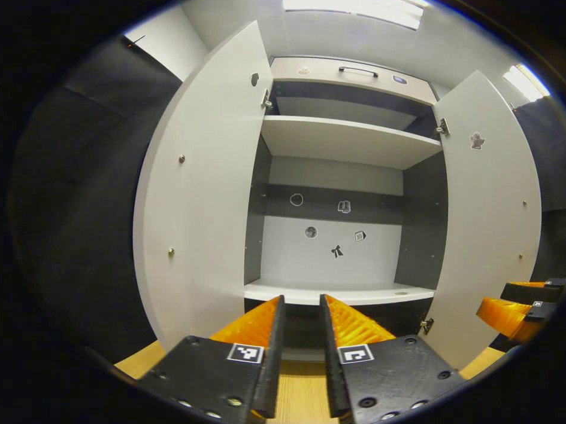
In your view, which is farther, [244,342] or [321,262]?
[321,262]

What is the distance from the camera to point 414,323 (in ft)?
1.076

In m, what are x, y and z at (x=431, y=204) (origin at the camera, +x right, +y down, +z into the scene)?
(0.380, -0.025, 0.386)

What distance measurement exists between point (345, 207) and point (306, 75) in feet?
1.470

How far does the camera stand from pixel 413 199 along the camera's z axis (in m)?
0.486

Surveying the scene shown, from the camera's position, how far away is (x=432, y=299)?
291 mm

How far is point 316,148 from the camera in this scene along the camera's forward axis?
50.3cm

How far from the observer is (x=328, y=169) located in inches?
23.35

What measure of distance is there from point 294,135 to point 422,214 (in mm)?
423

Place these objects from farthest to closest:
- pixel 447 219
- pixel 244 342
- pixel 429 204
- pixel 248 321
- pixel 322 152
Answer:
pixel 322 152 > pixel 429 204 > pixel 447 219 > pixel 248 321 > pixel 244 342

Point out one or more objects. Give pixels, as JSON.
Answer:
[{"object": "dark handle", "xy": [357, 71]}, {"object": "shoe cabinet", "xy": [339, 292]}]

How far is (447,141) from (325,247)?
48.7 cm

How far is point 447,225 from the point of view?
30.6 cm

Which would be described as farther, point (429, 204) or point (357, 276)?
point (357, 276)

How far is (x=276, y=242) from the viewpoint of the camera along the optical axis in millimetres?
582

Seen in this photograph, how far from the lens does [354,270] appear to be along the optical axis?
55.6 cm

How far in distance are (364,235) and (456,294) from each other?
1.192 ft

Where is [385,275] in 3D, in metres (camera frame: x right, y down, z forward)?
(0.338, 0.245, 0.544)
